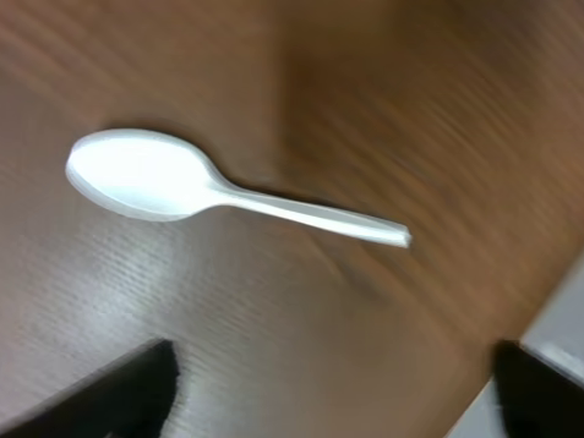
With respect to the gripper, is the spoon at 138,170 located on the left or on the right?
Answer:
left
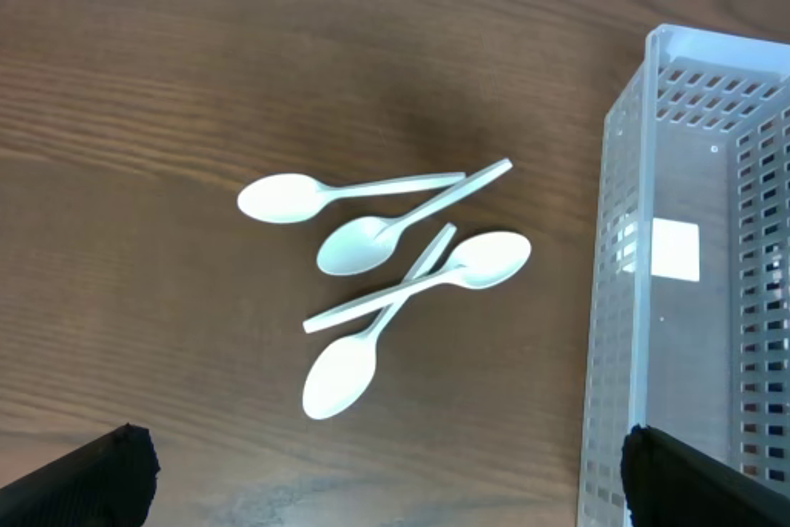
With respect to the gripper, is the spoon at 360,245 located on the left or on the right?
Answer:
left
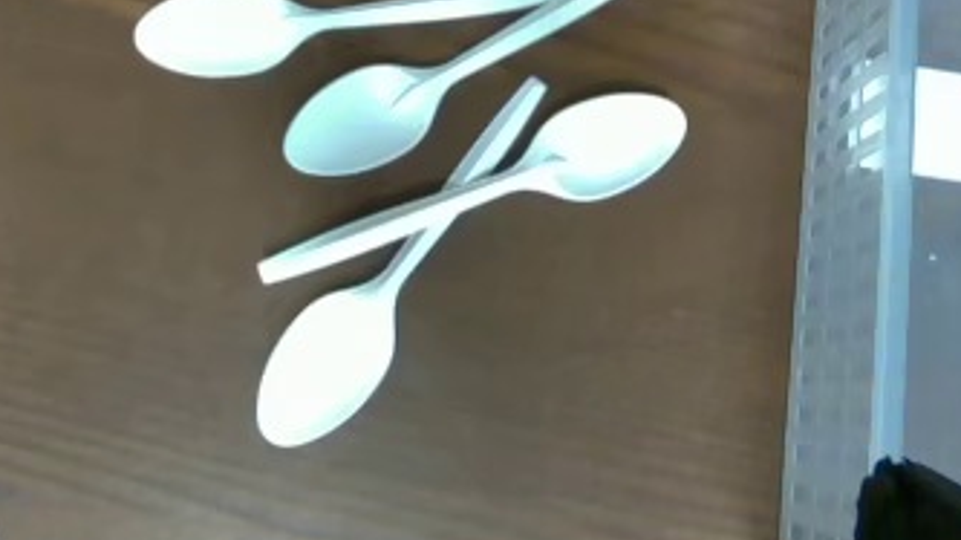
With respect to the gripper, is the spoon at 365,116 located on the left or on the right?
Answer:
left
